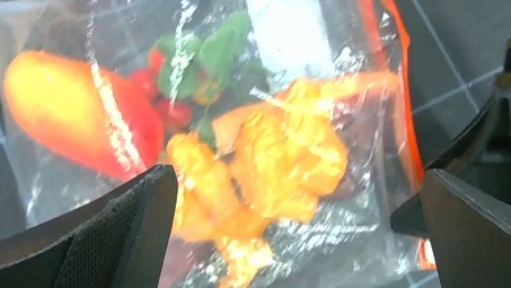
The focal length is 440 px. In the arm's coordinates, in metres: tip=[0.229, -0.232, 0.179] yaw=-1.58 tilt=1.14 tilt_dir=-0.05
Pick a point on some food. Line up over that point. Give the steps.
Food: pixel (84, 111)
Spot straight below the gripper: (282, 206)
Offset right in the picture: about -0.123 m
Offset up in the picture: about 0.057 m
Picture right, in the arm's axes = (cos(yaw), sin(yaw)) = (cos(-1.58), sin(-1.58)) = (-0.009, -1.000)
Picture up, in the arm's axes = (-sin(yaw), cos(yaw)) = (1.000, -0.009)
Move = offset right * picture right + offset up * picture up = -0.123 * (-0.009, -1.000) + 0.057 * (1.000, -0.009) = (0.058, 0.122) m
Target = tip + move = (0.229, -0.232) + (0.058, 0.122) = (0.287, -0.110) m
Length of the move = sqrt(0.058^2 + 0.122^2) = 0.135 m
Lined up before moving (within 0.02 m)? 0.135 >= 0.02, so no
